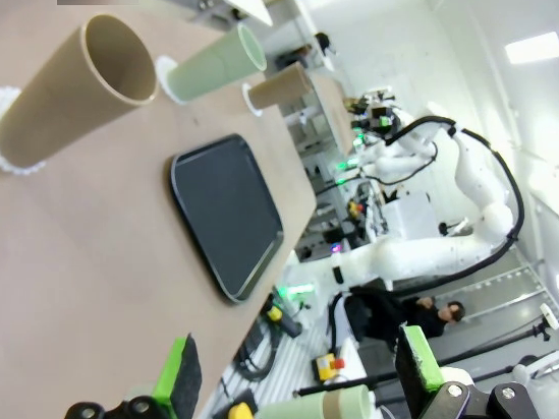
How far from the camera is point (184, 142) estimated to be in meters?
0.601

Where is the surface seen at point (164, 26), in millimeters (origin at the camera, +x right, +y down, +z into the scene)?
(-225, -362, 647)

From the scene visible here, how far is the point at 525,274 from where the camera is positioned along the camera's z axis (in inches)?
160.68

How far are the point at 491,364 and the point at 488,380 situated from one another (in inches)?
24.00

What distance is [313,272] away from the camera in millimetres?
1131

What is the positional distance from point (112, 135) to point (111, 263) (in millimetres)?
171

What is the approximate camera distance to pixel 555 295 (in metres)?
3.563

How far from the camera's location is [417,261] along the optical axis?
1.031 m

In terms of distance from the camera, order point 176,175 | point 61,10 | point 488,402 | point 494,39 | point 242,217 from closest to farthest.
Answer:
point 488,402 < point 61,10 < point 176,175 < point 242,217 < point 494,39

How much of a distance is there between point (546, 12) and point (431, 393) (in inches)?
136.55

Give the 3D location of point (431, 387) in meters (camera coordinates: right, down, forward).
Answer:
(0.044, 0.052, 0.093)

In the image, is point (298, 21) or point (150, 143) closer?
point (150, 143)

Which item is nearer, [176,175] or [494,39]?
[176,175]

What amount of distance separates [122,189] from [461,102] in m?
4.863

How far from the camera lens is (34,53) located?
341 mm

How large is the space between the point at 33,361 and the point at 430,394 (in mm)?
314

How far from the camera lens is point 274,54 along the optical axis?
13.410 feet

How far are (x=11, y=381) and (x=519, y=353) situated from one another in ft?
12.975

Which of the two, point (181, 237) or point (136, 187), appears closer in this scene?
point (136, 187)

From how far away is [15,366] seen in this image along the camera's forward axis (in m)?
0.234

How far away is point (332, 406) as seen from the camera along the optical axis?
0.717 m

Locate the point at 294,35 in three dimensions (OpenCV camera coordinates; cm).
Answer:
(17.7, -193.9, 381.2)

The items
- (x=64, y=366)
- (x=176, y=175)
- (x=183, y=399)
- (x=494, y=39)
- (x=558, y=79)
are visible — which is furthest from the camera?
(x=494, y=39)
